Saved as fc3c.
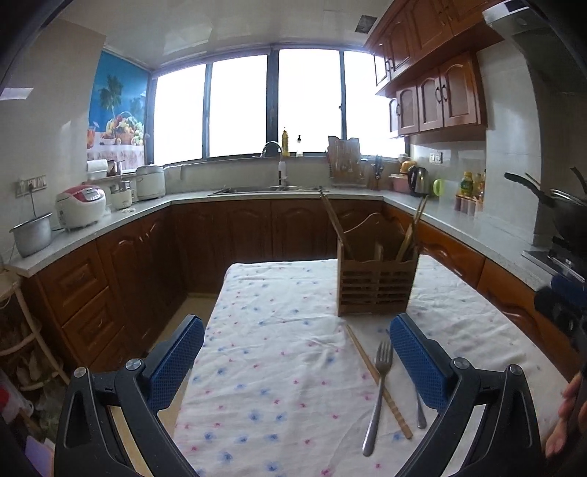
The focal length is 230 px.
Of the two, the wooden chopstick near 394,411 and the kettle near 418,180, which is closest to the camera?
The wooden chopstick is nearer the lens.
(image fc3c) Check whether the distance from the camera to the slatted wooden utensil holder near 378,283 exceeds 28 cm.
yes
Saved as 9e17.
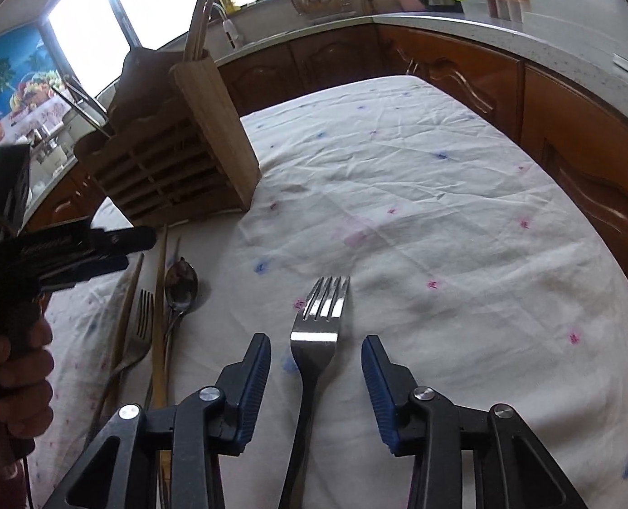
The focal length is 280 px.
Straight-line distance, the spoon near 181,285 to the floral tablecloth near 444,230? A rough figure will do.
It comes to 18 cm.
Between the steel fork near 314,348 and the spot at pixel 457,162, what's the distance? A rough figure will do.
About 18 cm, straight-line.
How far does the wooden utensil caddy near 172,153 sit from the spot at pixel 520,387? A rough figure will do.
roughly 27 cm
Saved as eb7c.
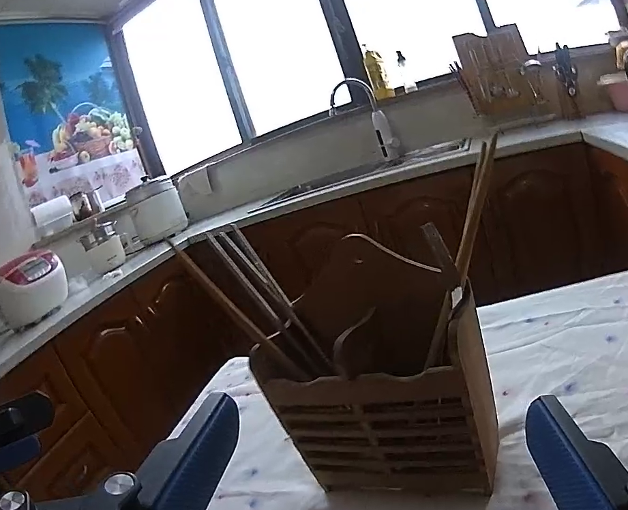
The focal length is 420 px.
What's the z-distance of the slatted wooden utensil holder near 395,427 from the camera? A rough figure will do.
25 cm or so.
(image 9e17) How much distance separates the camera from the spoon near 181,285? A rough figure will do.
It's roughly 18 cm from the lens.
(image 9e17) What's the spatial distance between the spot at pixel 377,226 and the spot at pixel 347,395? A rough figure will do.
The distance is about 11 cm.
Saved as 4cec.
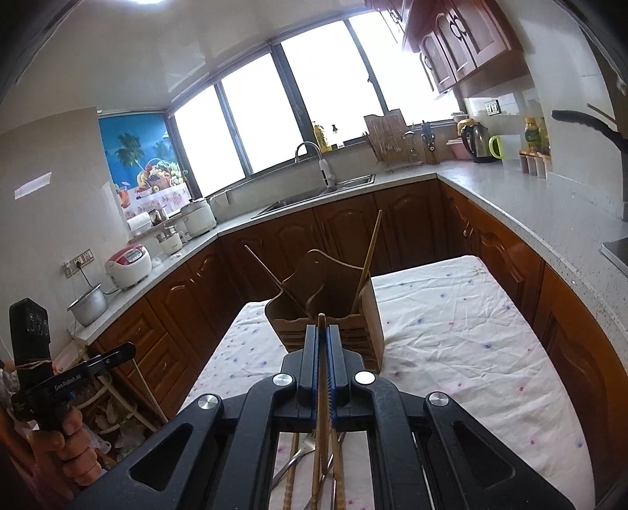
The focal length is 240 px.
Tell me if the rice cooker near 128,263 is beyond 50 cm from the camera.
yes
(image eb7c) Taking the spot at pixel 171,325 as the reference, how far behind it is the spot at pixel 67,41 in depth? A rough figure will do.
The spot at pixel 67,41 is 43 cm farther back.
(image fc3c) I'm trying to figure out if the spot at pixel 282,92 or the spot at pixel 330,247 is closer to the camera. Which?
The spot at pixel 330,247 is nearer the lens.
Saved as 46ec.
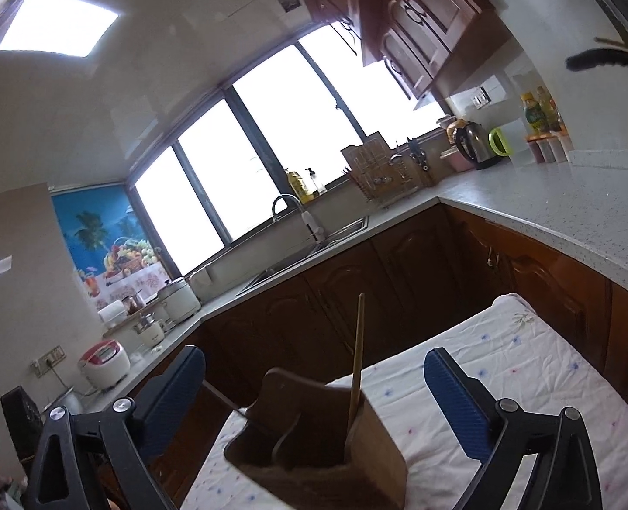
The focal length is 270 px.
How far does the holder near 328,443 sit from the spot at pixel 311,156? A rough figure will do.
About 183 cm apart.
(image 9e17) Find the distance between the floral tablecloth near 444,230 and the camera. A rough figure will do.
Close to 16 cm.
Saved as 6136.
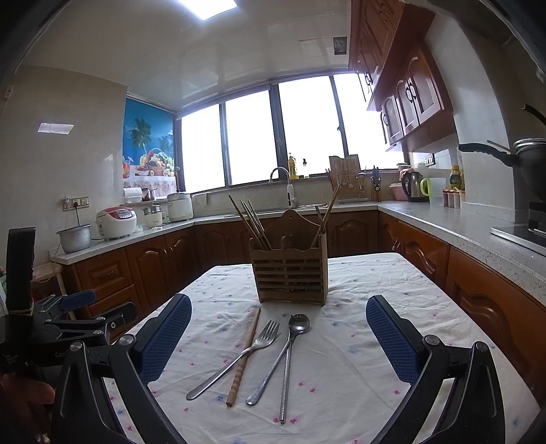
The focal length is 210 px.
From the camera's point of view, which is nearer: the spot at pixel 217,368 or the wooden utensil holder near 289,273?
The nearer one is the spot at pixel 217,368.
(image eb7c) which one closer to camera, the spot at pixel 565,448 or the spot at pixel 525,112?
The closer one is the spot at pixel 565,448.
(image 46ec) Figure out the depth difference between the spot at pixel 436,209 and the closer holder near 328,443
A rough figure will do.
The spot at pixel 436,209 is farther by 84 cm.
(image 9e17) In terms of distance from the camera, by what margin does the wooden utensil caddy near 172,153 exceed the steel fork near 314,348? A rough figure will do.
It's 7 cm deeper.
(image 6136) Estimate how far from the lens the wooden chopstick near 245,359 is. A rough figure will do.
Roughly 26 cm from the viewpoint.
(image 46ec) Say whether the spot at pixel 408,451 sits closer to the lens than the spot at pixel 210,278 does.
yes
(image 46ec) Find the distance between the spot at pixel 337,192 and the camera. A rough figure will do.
About 167 cm.
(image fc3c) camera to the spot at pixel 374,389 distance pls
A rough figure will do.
It's 25 cm away.
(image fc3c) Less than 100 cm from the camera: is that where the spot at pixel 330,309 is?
yes
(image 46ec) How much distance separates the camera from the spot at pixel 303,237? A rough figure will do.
The camera is 179 cm from the spot at pixel 303,237.
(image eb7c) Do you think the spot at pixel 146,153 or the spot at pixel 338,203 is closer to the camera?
The spot at pixel 338,203 is closer.
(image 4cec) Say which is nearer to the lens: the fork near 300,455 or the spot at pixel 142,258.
The fork near 300,455, it seems.
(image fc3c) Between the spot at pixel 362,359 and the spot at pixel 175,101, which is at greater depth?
Looks like the spot at pixel 175,101.
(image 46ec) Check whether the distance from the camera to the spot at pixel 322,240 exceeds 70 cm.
yes
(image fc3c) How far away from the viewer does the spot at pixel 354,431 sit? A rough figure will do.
It's about 20 cm away.
